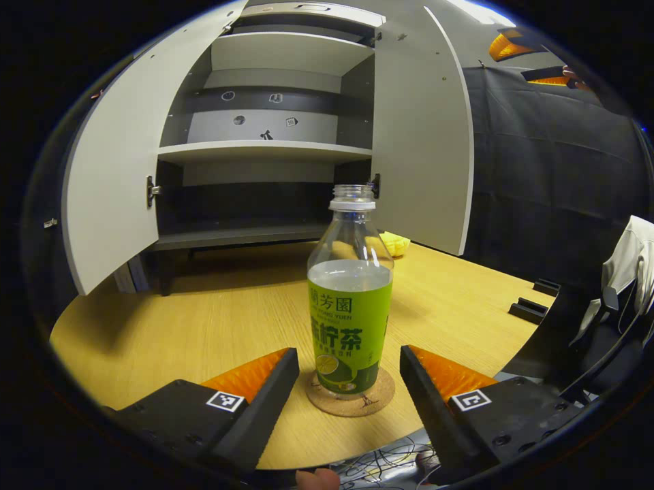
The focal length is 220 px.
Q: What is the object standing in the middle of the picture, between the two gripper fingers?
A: It is a clear drink bottle with a green label.
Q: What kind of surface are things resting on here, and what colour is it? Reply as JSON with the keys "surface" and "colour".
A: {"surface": "table", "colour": "light yellowish brown"}
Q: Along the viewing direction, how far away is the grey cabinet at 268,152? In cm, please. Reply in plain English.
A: Close to 44.2cm.
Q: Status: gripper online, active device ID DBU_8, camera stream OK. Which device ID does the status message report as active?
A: DBU_8
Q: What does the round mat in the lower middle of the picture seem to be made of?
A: It seems to be made of cork.
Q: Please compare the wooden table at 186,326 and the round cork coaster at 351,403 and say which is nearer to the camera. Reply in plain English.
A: the round cork coaster
